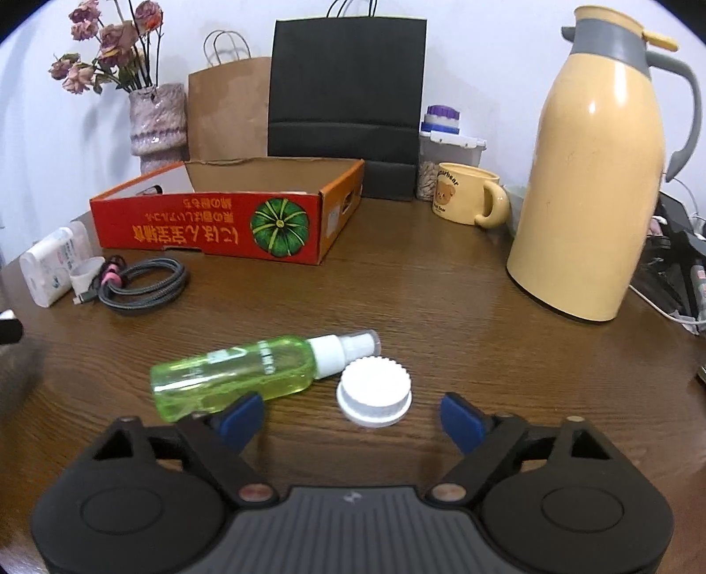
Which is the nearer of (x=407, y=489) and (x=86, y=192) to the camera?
(x=407, y=489)

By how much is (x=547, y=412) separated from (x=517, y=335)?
79 millimetres

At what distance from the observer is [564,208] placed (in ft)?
0.751

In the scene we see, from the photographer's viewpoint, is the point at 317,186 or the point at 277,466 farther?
the point at 317,186

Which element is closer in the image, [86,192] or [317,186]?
[317,186]

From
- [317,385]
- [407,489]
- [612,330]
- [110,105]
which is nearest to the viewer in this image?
[407,489]

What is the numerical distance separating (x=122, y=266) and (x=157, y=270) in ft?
0.128

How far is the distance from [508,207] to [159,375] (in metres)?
0.425

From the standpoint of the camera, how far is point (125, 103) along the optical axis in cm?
54.3

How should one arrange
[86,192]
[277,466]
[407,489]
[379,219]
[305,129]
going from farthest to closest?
[86,192], [305,129], [379,219], [277,466], [407,489]

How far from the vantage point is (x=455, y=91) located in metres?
0.488

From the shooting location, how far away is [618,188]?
188 mm

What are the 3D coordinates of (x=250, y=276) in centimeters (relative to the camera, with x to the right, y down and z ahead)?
(-9.5, -3.9, 28.8)

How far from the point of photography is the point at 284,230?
29.0cm

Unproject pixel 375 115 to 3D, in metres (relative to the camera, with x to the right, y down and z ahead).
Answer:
(0.033, -0.320, 0.446)

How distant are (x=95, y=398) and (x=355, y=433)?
0.169m

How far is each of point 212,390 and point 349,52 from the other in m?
0.517

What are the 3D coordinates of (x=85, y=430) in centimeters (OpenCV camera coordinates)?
(-16.2, 6.7, 13.9)

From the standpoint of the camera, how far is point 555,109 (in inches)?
8.10

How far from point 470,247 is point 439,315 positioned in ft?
0.536

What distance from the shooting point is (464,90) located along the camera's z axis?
0.483 m

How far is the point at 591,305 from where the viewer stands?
0.247 metres

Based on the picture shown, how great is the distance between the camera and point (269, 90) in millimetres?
440
